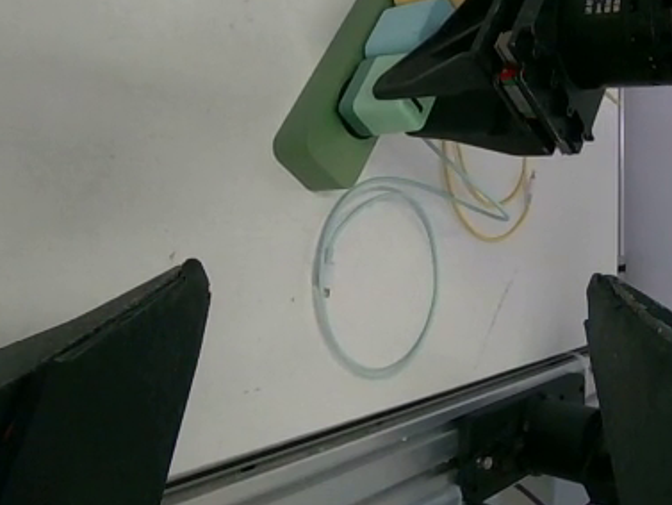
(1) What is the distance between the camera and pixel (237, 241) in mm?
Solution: ~388 millimeters
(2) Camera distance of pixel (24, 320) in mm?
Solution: ~315 millimeters
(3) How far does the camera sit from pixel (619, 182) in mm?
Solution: ~741 millimeters
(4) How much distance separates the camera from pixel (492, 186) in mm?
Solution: ~560 millimeters
